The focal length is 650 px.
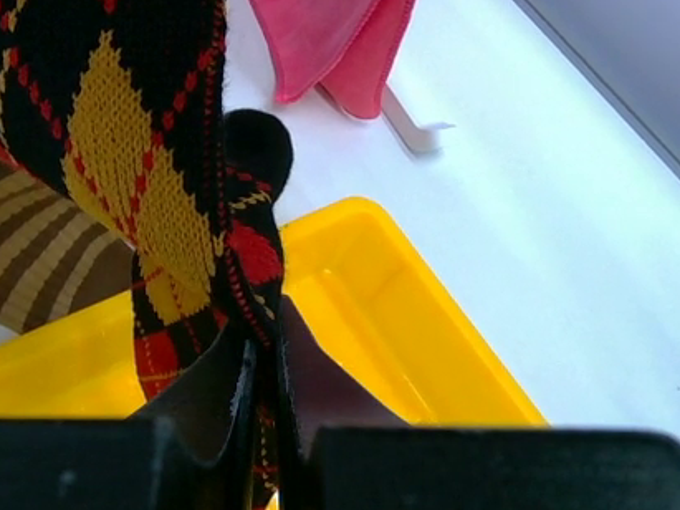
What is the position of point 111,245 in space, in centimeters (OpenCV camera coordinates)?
(-12.6, -0.5, 34.8)

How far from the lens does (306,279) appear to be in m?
0.401

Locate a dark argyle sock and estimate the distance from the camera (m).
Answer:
(60,2), 0.103 m

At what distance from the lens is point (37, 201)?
29.5cm

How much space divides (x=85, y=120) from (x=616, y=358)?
44.4 cm

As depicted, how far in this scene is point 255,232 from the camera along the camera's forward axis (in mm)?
129

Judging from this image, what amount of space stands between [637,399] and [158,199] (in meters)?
0.435

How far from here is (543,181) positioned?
54.8cm

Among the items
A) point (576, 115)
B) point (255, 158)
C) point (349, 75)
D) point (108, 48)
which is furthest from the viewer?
point (576, 115)

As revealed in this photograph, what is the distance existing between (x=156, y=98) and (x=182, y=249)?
2.5 cm

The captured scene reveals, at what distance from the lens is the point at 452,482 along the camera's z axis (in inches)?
1.31

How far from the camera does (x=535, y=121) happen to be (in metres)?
0.588

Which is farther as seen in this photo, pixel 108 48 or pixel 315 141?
pixel 315 141

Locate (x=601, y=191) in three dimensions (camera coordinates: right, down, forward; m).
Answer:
(0.219, -0.054, 0.569)

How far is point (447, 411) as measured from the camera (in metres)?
0.379

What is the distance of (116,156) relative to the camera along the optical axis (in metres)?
0.107

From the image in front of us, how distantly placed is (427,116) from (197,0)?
429 mm

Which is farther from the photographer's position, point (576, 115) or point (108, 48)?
point (576, 115)
